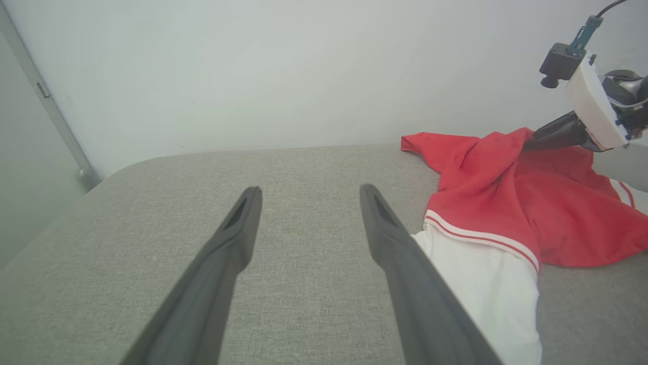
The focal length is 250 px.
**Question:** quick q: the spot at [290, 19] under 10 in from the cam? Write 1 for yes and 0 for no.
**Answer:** 0

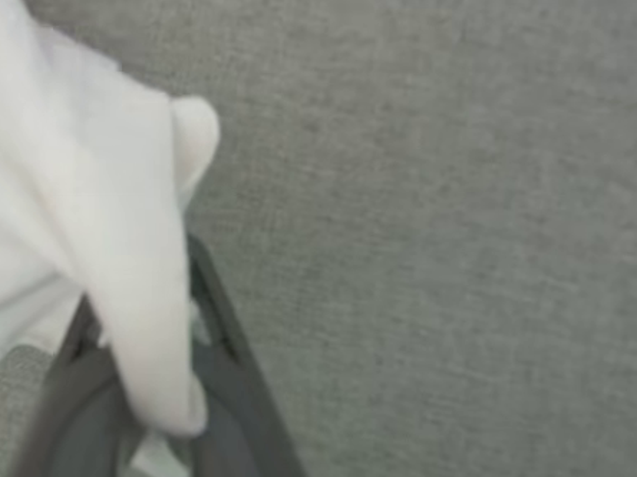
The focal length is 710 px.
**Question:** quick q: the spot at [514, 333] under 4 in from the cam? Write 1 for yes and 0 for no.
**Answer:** 0

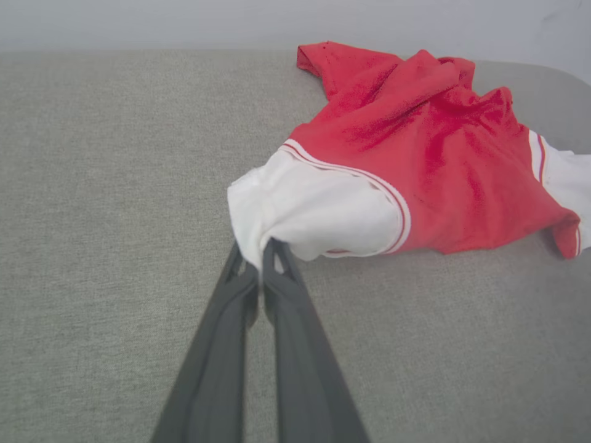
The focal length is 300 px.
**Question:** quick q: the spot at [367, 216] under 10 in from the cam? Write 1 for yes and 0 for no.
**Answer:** 1

